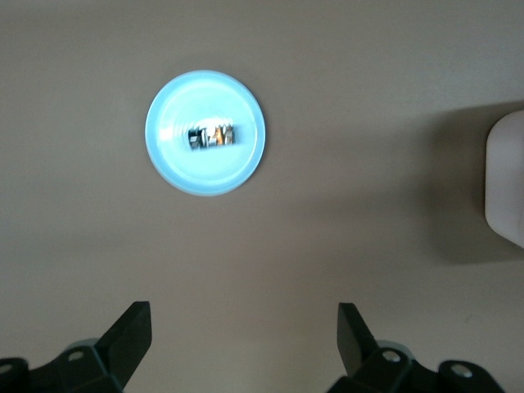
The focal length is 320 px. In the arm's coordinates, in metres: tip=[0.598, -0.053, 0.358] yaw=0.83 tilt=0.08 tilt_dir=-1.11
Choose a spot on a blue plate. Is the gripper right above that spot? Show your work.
Blue plate: pixel (201, 100)
Spot straight below the gripper: (265, 201)
Offset right in the picture: about -0.095 m
Offset up in the picture: about 0.161 m
Picture right, in the arm's axes = (cos(yaw), sin(yaw)) = (cos(0.83), sin(0.83)) = (0.675, 0.738)
Picture up, in the arm's axes = (-sin(yaw), cos(yaw)) = (-0.738, 0.675)
Move = offset right * picture right + offset up * picture up = -0.095 * (0.675, 0.738) + 0.161 * (-0.738, 0.675) = (-0.183, 0.039) m
New position = tip + move = (0.598, -0.053) + (-0.183, 0.039) = (0.415, -0.014) m
Length of the move = sqrt((-0.183)^2 + 0.039^2) = 0.187 m
Lined up (within 0.02 m)? 0.187 >= 0.02, so no
